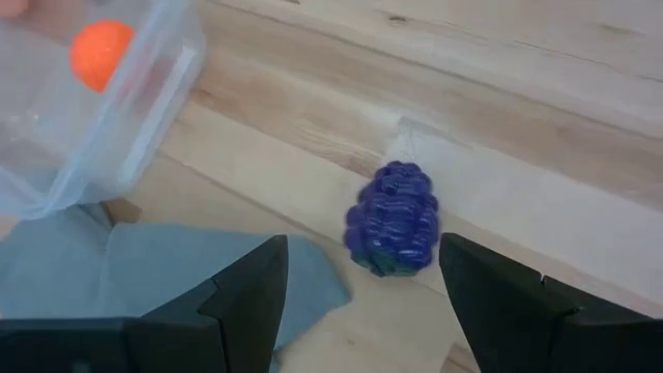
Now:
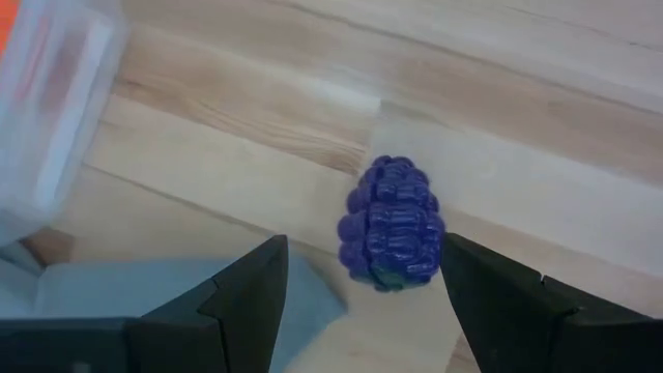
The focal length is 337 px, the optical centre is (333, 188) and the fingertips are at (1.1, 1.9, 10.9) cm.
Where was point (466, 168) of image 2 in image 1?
[471, 180]
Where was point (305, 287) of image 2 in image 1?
[313, 272]
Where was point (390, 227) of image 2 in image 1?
[386, 213]
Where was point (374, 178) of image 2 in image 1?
[381, 176]
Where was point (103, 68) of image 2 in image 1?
[185, 80]
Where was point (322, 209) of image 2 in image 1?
[335, 201]
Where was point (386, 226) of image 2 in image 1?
[384, 212]
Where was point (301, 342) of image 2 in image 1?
[305, 325]
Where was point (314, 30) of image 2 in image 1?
[349, 56]
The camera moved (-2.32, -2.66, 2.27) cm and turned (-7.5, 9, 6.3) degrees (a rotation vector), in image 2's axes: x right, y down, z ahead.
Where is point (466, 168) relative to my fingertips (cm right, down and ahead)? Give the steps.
In image 1: (471, 180)
Lens distortion: small
Corrected for the turn = (471, 180) rotated by (7.5, -9, -6.3) degrees = (410, 125)
Parallax in x = 410 - 466 = -56 px
Pixels from centre = 410 - 333 = 77 px
Depth = (focal length · move right - pixels from centre · move ahead) / parallax = (337 · (-2.32) - 77 · 2.27) / (-56) = (-781.84 - 174.79) / (-56) = -956.63 / (-56) = 17.1 cm
Right of the camera = (x - centre x) · depth / focal length = (466 - 333) · 17.1 / 337 = 6.7 cm
Down from the camera = (y - centre y) · depth / focal length = (168 - 188) · 17.1 / 337 = -1.0 cm
Offset = (right, down, depth) - fingertips = (6.7, -1.0, 17.1) - (1.1, 1.9, 10.9) = (5.6, -2.9, 6.2) cm
Between the fingers? no
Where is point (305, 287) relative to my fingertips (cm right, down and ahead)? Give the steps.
In image 1: (313, 272)
Lens distortion: small
Corrected for the turn = (313, 272) rotated by (7.5, -9, -6.3) degrees = (267, 232)
Parallax in y = 232 - 287 = -55 px
Pixels from centre = 232 - 188 = 44 px
Depth = (focal length · move down - pixels from centre · move ahead) / parallax = (337 · (-2.66) - 44 · 2.27) / (-55) = (-896.42 - 99.88) / (-55) = -996.3 / (-55) = 18.1 cm
Right of the camera = (x - centre x) · depth / focal length = (305 - 333) · 18.1 / 337 = -1.5 cm
Down from the camera = (y - centre y) · depth / focal length = (287 - 188) · 18.1 / 337 = 5.3 cm
Offset = (right, down, depth) - fingertips = (-1.5, 5.3, 18.1) - (1.1, 1.9, 10.9) = (-2.6, 3.4, 7.2) cm
Between the fingers? no
